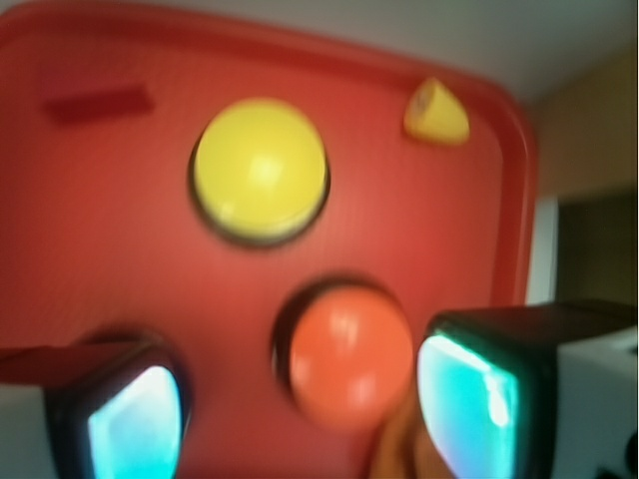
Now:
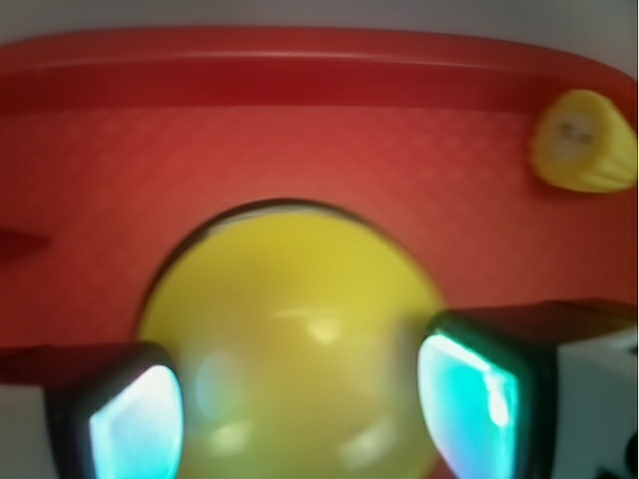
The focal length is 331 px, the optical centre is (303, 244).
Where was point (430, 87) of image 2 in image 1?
[355, 73]
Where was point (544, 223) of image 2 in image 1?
[406, 155]
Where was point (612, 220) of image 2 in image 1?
[452, 164]
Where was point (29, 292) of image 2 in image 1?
[140, 131]
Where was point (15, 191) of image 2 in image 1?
[141, 83]
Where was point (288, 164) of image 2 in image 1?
[277, 98]
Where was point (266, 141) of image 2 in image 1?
[268, 85]
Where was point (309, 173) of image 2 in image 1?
[286, 104]
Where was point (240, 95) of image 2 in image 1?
[260, 60]
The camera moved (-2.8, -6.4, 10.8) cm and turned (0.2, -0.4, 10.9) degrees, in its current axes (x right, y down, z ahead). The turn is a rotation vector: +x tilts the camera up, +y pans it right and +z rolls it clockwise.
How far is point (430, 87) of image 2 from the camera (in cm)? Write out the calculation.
Match in image 1: (355, 73)
Lens distortion: small
With the camera's turn undone = (355, 73) rotated by (-0.2, 0.4, -10.9) degrees = (324, 67)
Shift in x = 324 - 430 = -106 px
Pixels from centre = 324 - 303 = 21 px
Depth = (focal length × move right - pixels from centre × move ahead) / shift = (331 × (-2.8) - 21 × 10.8) / (-106) = (-926.8 - 226.8) / (-106) = -1153.6 / (-106) = 10.9 cm
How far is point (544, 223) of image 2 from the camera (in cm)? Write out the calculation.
Match in image 1: (406, 155)
Lens distortion: too large to triangulate
Depth ≈ 11.4 cm
